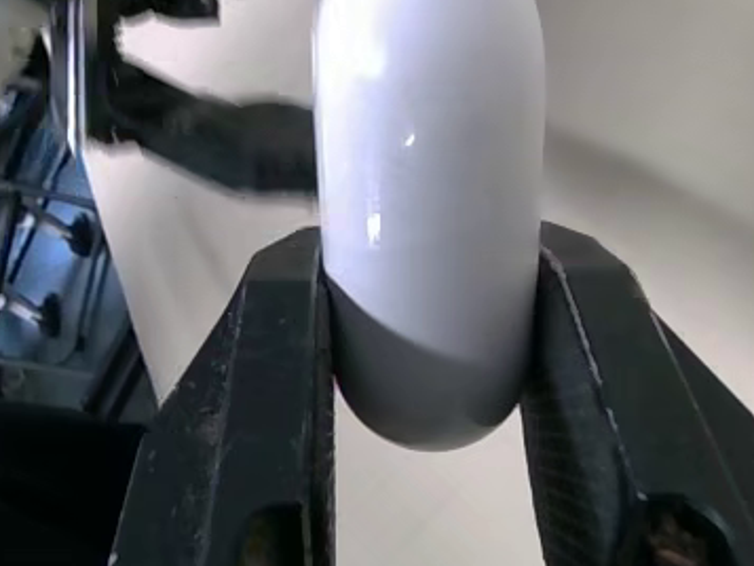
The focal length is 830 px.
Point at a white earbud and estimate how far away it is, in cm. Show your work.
Position in the image: (427, 41)
Opposite edges: (319, 184), (539, 184)
Span in the image = 539 - 319 = 220 px
Actual span: about 2.0 cm
Distance from the camera = focal length * actual span / span in the image = 830 * 2.0 / 220 = 7.5 cm
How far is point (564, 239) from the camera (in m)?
0.084
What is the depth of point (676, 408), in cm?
6.4
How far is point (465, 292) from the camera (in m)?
0.074
